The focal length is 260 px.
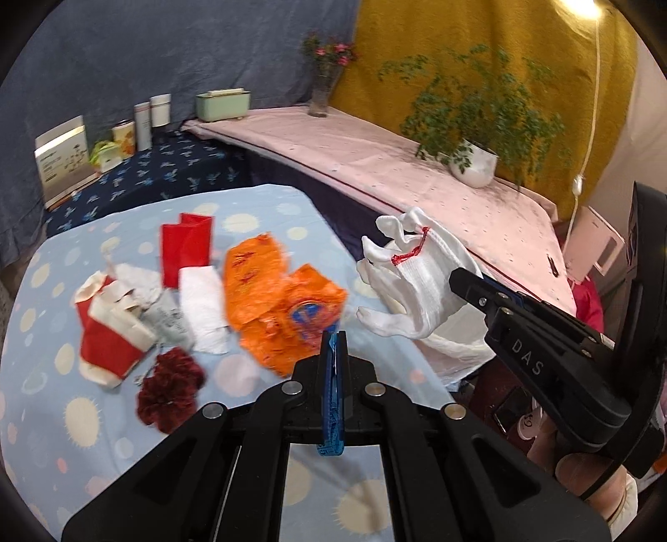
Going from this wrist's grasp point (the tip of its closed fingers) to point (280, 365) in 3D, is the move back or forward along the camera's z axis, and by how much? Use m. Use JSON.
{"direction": "forward", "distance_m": 0.117}

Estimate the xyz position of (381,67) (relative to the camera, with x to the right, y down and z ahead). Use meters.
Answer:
(0.207, -0.903, 0.863)

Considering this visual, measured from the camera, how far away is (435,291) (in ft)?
0.587

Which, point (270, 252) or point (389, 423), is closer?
point (389, 423)

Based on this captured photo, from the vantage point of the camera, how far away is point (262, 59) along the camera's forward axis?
81.2 centimetres

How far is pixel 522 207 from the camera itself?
74.3cm

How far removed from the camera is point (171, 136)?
2.580 feet

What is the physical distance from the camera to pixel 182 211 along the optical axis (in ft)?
1.355

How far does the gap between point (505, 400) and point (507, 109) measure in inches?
33.69

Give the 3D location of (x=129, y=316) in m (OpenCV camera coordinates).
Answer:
(-0.216, 0.048, 0.203)

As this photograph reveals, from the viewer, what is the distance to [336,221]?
0.799 m

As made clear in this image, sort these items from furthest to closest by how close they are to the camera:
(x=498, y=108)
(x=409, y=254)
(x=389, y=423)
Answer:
1. (x=498, y=108)
2. (x=409, y=254)
3. (x=389, y=423)

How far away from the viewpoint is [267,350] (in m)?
0.255

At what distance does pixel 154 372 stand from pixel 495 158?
37.10 inches

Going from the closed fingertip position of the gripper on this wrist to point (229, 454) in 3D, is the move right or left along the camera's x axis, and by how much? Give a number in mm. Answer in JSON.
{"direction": "left", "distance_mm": 31}

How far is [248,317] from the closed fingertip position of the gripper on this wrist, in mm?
142

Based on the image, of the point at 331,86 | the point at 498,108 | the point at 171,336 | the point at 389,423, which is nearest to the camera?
the point at 389,423

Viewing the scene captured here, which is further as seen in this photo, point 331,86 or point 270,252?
point 331,86

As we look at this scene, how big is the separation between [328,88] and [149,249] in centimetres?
107.9

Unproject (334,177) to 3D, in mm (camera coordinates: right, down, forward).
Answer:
(1, -208, 548)

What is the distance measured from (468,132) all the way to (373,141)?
1.149ft

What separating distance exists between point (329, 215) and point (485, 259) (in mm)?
500

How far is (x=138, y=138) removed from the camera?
2.126ft

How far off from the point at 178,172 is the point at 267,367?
0.641m

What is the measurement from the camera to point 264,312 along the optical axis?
0.250 m

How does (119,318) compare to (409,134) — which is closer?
(119,318)

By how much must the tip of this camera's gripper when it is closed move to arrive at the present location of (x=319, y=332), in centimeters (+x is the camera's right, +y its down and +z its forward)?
(-1.7, 3.5, 15.5)
